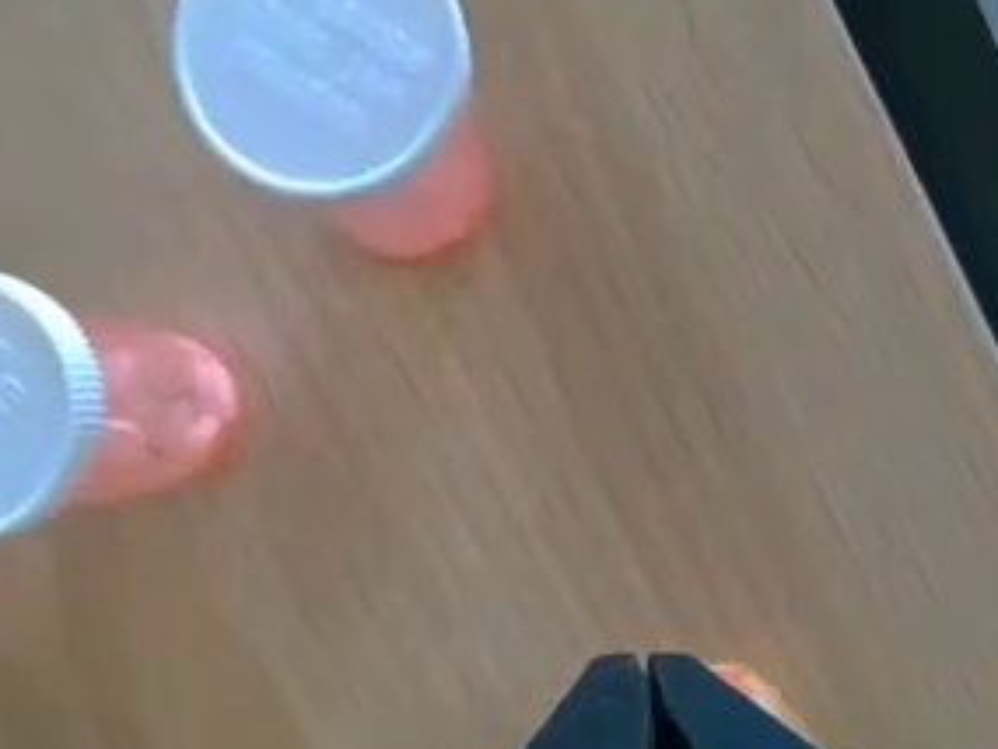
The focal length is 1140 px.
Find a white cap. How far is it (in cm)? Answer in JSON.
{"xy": [323, 54], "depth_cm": 10.0}
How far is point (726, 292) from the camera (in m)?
0.161
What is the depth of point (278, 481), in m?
0.166
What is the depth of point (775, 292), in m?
0.161
